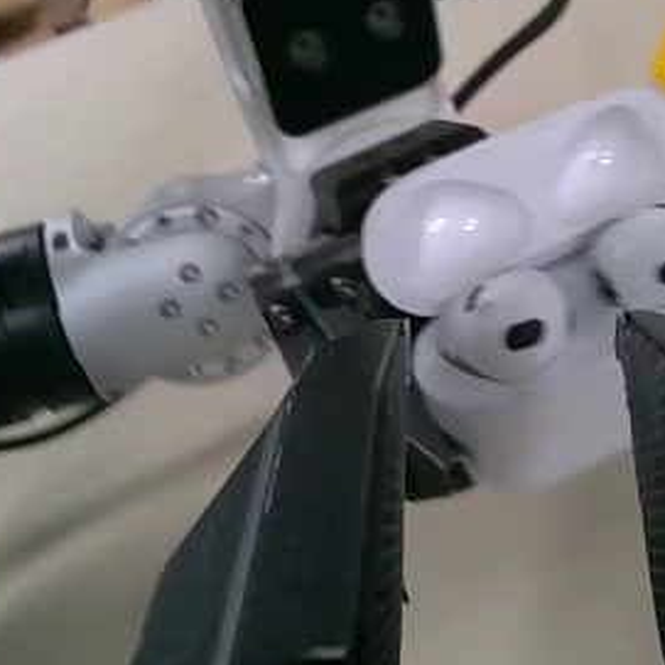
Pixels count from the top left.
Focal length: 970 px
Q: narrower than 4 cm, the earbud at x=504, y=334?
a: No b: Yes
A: b: Yes
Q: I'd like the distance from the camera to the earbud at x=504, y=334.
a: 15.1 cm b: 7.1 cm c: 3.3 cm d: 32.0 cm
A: a: 15.1 cm
